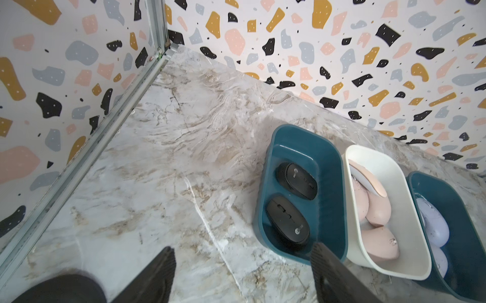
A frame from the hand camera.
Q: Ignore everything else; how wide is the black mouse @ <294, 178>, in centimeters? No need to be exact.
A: 6
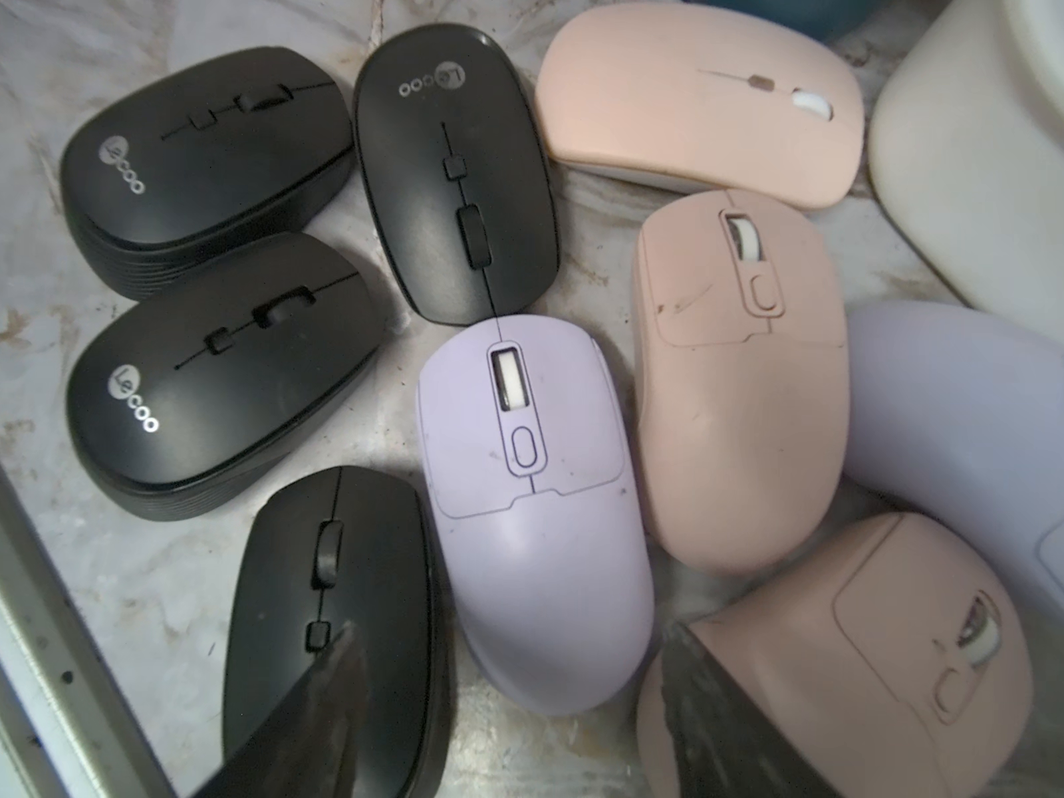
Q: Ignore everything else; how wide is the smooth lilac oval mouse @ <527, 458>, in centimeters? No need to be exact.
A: 5
